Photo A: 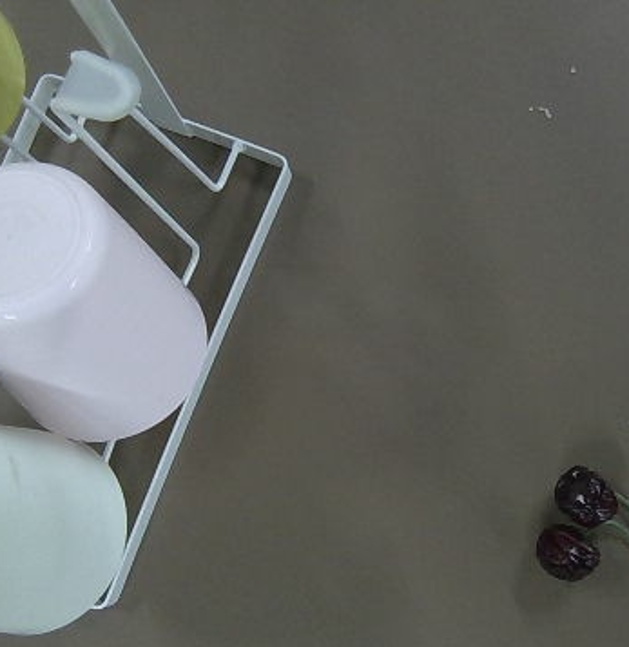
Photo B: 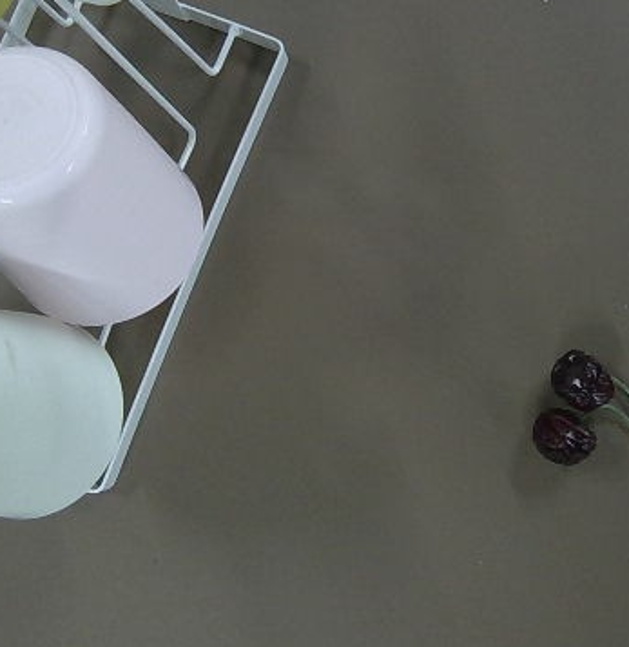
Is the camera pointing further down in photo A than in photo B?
No.

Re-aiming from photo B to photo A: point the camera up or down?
Up.

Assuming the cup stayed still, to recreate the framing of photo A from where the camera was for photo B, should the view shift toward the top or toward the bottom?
Toward the top.

